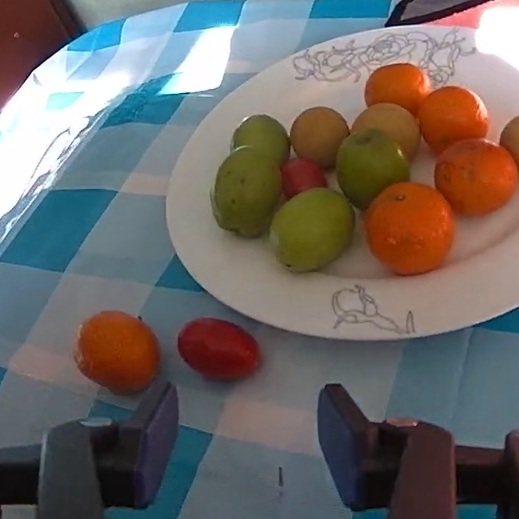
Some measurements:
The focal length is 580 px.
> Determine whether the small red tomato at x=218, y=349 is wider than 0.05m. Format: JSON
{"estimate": false}
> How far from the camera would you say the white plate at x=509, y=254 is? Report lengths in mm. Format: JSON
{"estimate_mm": 189}
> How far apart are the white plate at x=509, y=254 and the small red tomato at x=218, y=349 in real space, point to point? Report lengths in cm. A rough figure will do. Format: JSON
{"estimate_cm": 11}
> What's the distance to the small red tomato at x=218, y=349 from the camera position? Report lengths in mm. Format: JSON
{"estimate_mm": 200}
